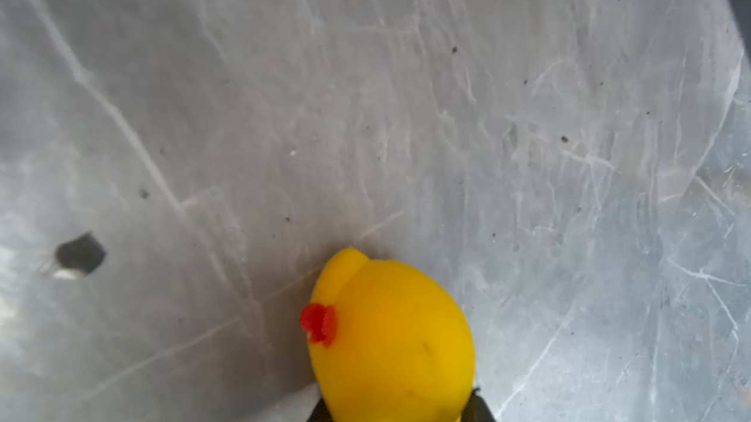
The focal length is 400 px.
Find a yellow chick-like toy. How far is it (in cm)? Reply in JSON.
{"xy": [384, 324], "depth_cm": 8.4}
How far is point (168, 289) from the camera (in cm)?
8.3
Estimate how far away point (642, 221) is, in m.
0.17
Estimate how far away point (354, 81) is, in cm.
9.2
